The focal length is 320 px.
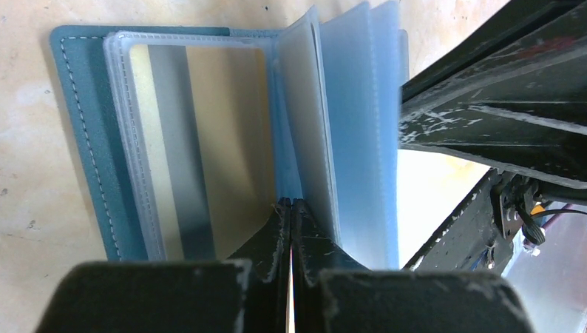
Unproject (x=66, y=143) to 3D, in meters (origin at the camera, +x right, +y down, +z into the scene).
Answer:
(-0.072, -0.007, 0.099)

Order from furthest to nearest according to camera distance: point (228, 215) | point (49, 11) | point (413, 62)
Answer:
1. point (413, 62)
2. point (228, 215)
3. point (49, 11)

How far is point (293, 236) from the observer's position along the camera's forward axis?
0.334ft

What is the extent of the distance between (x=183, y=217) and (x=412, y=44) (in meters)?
0.17

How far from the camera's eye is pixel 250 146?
12.9 centimetres

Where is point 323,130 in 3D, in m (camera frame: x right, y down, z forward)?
(0.011, -0.014, 0.121)

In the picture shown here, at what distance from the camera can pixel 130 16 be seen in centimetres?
10.6

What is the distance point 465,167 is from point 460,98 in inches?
7.41

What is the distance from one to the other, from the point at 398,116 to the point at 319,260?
0.06m

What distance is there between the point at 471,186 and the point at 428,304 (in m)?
0.29

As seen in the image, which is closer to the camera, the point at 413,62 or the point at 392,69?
the point at 392,69

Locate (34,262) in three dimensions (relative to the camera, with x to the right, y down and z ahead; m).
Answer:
(-0.081, 0.030, 0.098)

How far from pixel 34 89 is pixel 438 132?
0.13 metres

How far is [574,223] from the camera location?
20.00 inches

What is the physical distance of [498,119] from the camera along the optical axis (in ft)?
0.36

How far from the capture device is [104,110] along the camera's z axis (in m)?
0.10

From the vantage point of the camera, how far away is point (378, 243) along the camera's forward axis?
0.451ft

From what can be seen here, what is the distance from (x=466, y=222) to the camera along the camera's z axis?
278mm

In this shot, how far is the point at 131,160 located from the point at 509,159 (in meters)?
0.13

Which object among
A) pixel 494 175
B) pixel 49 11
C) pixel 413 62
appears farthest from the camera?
pixel 494 175

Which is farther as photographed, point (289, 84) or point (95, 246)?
point (289, 84)

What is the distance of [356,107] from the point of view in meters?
0.12
